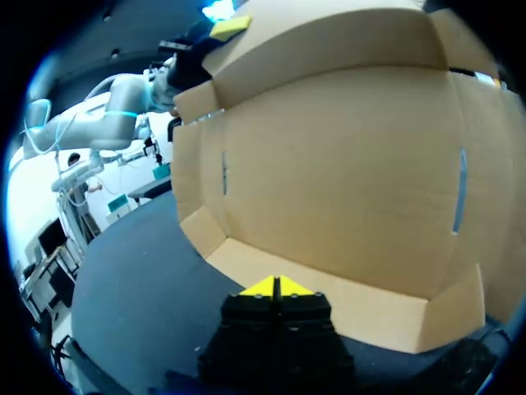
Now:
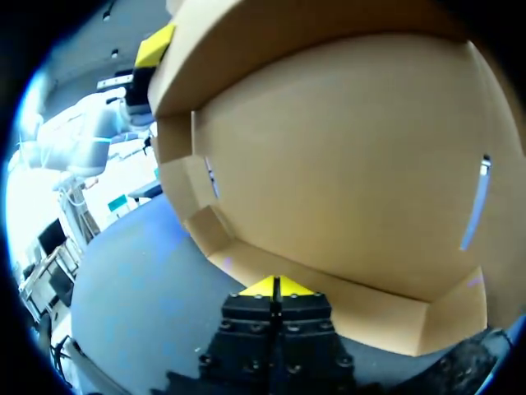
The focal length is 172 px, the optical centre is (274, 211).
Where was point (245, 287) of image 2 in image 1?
[244, 287]
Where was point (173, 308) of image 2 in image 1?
[173, 308]
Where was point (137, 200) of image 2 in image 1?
[137, 200]
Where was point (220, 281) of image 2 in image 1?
[219, 281]
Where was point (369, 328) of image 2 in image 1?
[367, 329]
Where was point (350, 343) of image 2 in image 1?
[349, 342]
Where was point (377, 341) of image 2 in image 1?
[375, 342]
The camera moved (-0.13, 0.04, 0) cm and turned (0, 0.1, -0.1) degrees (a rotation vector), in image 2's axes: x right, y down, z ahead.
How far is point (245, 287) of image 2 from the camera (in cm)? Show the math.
Same point in image 1: (244, 287)
Lens distortion: too large to triangulate
Depth: about 12.1 cm
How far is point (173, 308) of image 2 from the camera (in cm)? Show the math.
Same point in image 1: (173, 308)
Lens distortion: too large to triangulate
Depth: about 10.5 cm
